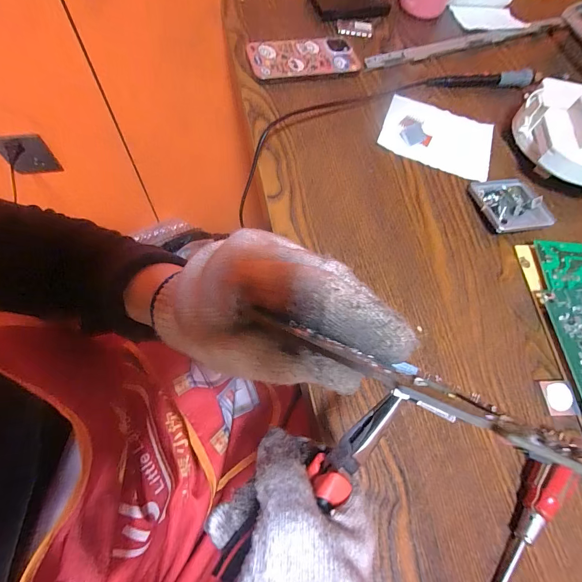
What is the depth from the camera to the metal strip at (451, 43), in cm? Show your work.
Edge pixels: (364, 66), (561, 21)
True size across the view ≈ 29.1 cm
Size in the image = √((561 − 364)² + (66 − 21)²) = 202 px
Focal length ≈ 330 px
Distance from the camera = focal length × true size ÷ size in the image = 330 × 29.1 ÷ 202 = 47.5 cm
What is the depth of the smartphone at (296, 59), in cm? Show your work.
Edge pixels: (249, 63), (357, 56)
True size across the view ≈ 14.0 cm
Size in the image = √((357 − 249)² + (63 − 56)²) = 108 px
Distance from the camera = focal length × true size ÷ size in the image = 330 × 14.0 ÷ 108 = 42.8 cm
